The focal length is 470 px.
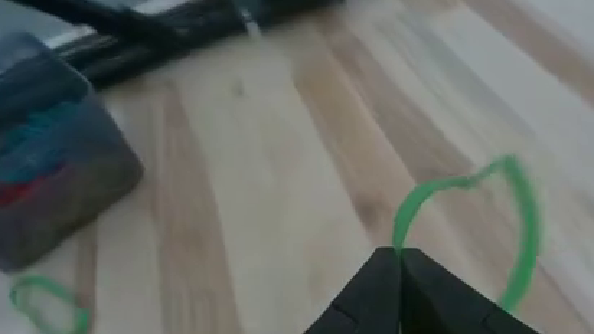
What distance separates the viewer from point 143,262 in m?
0.327

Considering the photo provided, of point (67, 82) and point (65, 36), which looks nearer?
point (67, 82)

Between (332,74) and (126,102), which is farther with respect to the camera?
(126,102)

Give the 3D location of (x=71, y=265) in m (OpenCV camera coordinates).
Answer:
(-0.157, 0.070, 0.346)

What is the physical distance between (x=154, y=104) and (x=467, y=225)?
321 mm

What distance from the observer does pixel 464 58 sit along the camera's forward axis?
0.370 meters

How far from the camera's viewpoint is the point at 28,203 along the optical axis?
1.089ft

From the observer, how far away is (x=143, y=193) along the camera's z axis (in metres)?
0.377

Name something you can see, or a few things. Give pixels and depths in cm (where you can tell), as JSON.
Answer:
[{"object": "bin", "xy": [13, 169], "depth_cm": 31.7}, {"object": "green band", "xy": [475, 218]}]

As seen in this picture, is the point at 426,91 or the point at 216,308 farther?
the point at 426,91

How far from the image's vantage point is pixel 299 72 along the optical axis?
42.9 cm

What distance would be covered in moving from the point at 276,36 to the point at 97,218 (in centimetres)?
24.2

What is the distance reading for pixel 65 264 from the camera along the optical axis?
0.349 meters

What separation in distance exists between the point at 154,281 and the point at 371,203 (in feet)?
0.487

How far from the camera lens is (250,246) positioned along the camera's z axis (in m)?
0.307

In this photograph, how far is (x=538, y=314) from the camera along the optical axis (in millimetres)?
216

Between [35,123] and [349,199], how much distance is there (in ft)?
1.136

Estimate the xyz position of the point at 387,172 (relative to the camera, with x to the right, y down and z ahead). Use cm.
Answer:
(6.2, 0.3, 31.4)
